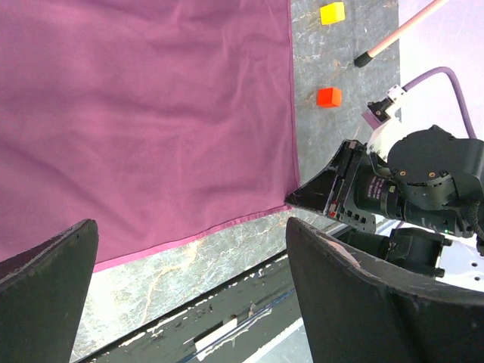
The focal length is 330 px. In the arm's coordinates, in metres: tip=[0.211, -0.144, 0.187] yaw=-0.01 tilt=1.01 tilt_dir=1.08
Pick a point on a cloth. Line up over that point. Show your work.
Cloth: at (65, 111)
Where the gripper would land: (73, 198)
Offset right in the picture ≈ -0.006 m
Offset up in the picture ≈ 0.077 m
Picture right, in the arm's axes = (cos(yaw), sin(yaw)) = (cos(-0.01), sin(-0.01)) = (1.000, -0.010)
Picture up, in the arm's axes = (-sin(yaw), cos(yaw)) = (0.010, 1.000)
Move = offset right × picture right + offset up × picture up = -0.006 × (1.000, -0.010) + 0.077 × (0.010, 1.000) = (-0.005, 0.077) m
Goal = tip + move = (0.211, -0.144) + (-0.005, 0.077) = (0.206, -0.067) m
Distance to move = √((-0.005)² + 0.077²) = 0.077 m
Already lined up (within 0.02 m)? 0.077 ≥ 0.02, so no
